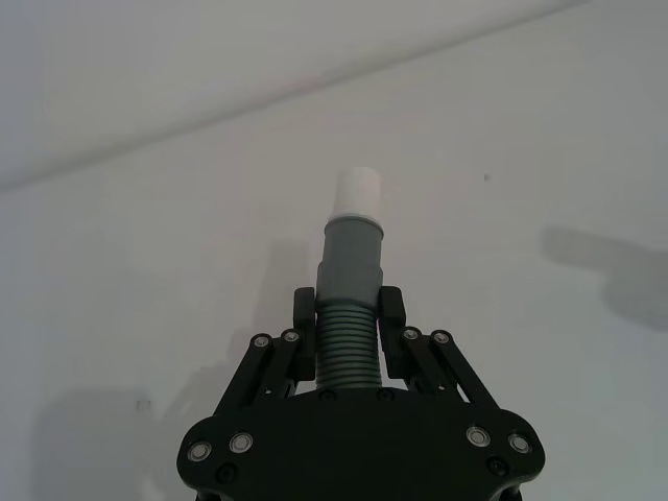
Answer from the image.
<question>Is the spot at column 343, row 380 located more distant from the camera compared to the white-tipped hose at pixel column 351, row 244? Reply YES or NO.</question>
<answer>NO</answer>
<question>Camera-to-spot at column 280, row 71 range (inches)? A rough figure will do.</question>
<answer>Approximately 13 inches.</answer>
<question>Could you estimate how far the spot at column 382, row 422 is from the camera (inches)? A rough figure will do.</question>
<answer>Roughly 4 inches.</answer>
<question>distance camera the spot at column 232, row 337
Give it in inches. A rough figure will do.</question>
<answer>Looks like 9 inches.</answer>
